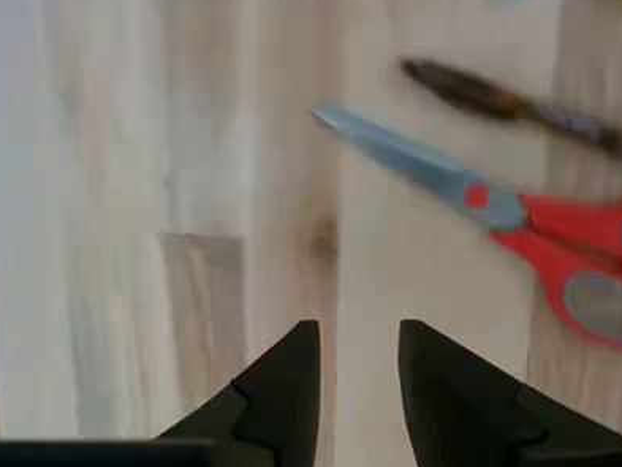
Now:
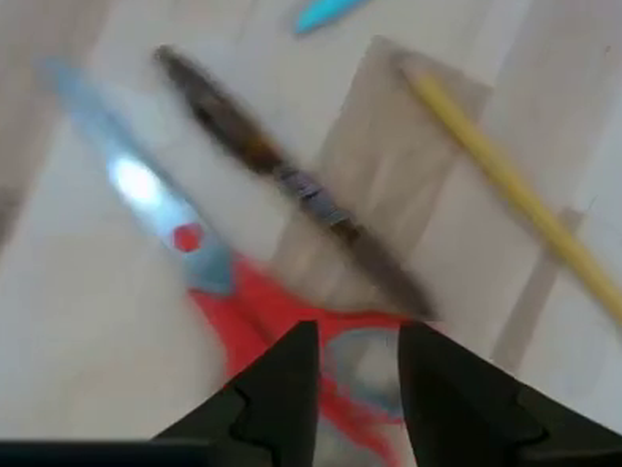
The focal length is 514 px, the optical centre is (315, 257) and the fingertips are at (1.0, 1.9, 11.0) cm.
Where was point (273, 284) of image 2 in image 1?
[554, 202]
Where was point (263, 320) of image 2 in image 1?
[560, 233]
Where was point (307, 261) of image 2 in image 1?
[575, 173]
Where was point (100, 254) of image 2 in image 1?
[411, 236]
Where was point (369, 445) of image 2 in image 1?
out of view
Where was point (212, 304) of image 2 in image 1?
[513, 238]
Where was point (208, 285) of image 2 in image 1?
[504, 225]
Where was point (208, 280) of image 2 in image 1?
[503, 222]
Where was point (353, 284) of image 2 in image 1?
[620, 175]
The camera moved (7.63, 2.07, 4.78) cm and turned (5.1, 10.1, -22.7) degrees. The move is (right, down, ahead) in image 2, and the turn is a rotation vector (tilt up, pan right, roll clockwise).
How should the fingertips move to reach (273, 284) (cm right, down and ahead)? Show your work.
Same point in image 1: (554, 202)
Lens distortion: small
Without the rotation = (554, 202) rotated by (-5.1, -10.1, 22.7) degrees = (447, 322)
Shift in x = 447 - 273 = 174 px
Pixels from centre = 447 - 315 = 132 px
Depth = (focal length · move right - pixels from centre · move ahead) / shift = (514 · 7.63 - 132 · 4.78) / 174 = (3921.82 - 630.96) / 174 = 3290.86 / 174 = 18.9 cm
Right of the camera = (x - centre x) · depth / focal length = (273 - 315) · 18.9 / 514 = -1.5 cm
Down from the camera = (y - centre y) · depth / focal length = (284 - 257) · 18.9 / 514 = 1.0 cm
From the fingertips = (right, down, depth) - fingertips = (-1.5, 1.0, 18.9) - (1.0, 1.9, 11.0) = (-2.5, -0.9, 7.9) cm
Would the fingertips close on that exact spot? no
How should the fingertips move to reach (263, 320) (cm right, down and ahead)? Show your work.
Same point in image 1: (560, 233)
Lens distortion: small
Without the rotation = (560, 233) rotated by (-5.1, -10.1, 22.7) degrees = (442, 352)
Shift in x = 442 - 263 = 179 px
Pixels from centre = 442 - 315 = 127 px
Depth = (focal length · move right - pixels from centre · move ahead) / shift = (514 · 7.63 - 127 · 4.78) / 179 = (3921.82 - 607.06) / 179 = 3314.76 / 179 = 18.5 cm
Right of the camera = (x - centre x) · depth / focal length = (263 - 315) · 18.5 / 514 = -1.9 cm
Down from the camera = (y - centre y) · depth / focal length = (320 - 257) · 18.5 / 514 = 2.3 cm
From the fingertips = (right, down, depth) - fingertips = (-1.9, 2.3, 18.5) - (1.0, 1.9, 11.0) = (-2.9, 0.4, 7.5) cm
Would the fingertips close on that exact spot? no
